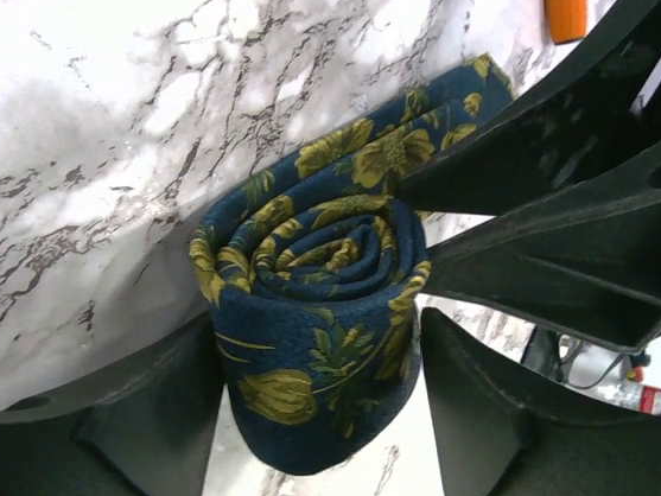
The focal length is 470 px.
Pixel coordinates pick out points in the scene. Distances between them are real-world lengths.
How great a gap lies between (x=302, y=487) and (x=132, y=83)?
164 millimetres

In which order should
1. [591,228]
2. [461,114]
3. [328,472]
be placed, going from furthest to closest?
[461,114] > [328,472] > [591,228]

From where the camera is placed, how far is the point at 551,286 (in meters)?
0.151

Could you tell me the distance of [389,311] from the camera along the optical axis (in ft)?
0.391

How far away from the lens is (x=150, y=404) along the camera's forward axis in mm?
88

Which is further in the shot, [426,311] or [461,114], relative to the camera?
[461,114]

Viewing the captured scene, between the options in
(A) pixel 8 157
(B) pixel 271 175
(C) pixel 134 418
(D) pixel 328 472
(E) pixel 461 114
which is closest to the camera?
(C) pixel 134 418

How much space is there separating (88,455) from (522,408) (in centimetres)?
6.5

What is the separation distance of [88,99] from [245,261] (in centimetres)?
5.7

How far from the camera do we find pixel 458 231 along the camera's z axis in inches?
10.79

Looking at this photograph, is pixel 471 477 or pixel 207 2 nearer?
pixel 471 477

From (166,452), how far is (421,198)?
0.438ft

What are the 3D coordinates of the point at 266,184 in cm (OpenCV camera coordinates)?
(-2.1, -2.1, 15.6)

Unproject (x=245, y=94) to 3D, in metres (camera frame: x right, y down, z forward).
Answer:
(-0.028, -0.050, 0.153)

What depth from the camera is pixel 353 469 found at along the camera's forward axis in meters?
0.219

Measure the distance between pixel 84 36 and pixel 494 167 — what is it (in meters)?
0.140

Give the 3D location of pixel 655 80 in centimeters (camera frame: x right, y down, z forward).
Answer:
(11.6, -6.0, 16.1)

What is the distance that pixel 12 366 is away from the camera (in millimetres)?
110

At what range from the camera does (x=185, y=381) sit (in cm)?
10.7

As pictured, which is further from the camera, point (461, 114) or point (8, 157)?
point (461, 114)

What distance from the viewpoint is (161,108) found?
0.433 feet

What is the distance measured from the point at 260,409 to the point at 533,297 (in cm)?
9.7

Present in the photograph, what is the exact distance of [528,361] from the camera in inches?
15.69
